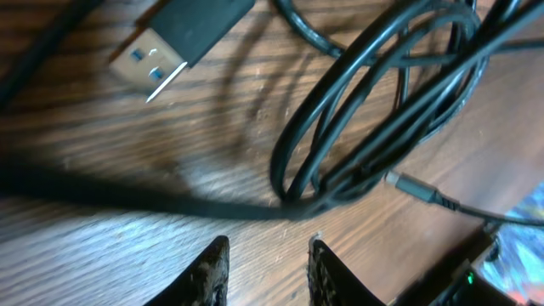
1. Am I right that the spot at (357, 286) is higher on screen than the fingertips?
No.
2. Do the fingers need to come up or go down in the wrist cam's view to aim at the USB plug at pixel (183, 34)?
Up.
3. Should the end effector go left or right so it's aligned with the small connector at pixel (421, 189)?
The small connector at pixel (421, 189)? right.
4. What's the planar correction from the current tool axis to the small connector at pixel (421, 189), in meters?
To line the gripper up with the small connector at pixel (421, 189) in its own frame, it should move 0.116 m right and 0.047 m down.
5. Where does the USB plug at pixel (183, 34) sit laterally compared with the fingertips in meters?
Roughly 0.023 m left for the USB plug at pixel (183, 34).
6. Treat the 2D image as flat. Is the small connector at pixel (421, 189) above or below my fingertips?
The small connector at pixel (421, 189) appears above the fingertips in the 2D image.
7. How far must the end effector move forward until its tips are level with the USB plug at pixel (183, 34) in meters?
0.010 m or so.
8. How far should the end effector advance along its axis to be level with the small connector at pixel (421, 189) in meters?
It's 0.110 m.
